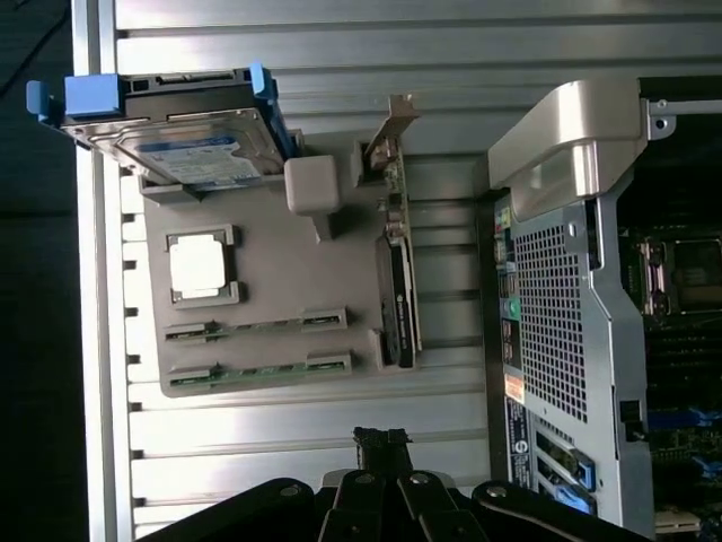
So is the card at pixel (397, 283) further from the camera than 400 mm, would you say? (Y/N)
N.
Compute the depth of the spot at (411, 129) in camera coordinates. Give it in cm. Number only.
38.4
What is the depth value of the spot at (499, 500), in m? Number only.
0.096
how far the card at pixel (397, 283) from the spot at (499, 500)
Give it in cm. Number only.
20.7
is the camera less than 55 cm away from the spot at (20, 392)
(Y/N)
N.
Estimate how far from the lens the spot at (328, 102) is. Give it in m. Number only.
0.384
